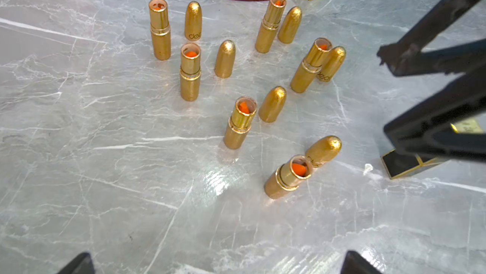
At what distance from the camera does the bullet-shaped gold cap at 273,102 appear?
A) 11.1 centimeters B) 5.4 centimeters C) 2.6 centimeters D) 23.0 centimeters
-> D
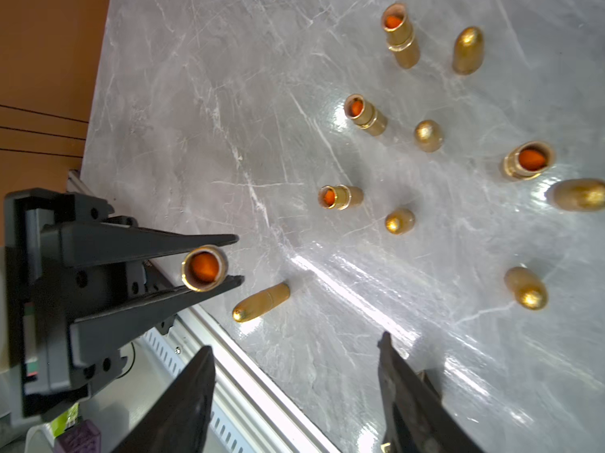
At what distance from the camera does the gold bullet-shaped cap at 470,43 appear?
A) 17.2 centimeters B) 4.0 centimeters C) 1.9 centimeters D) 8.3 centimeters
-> A
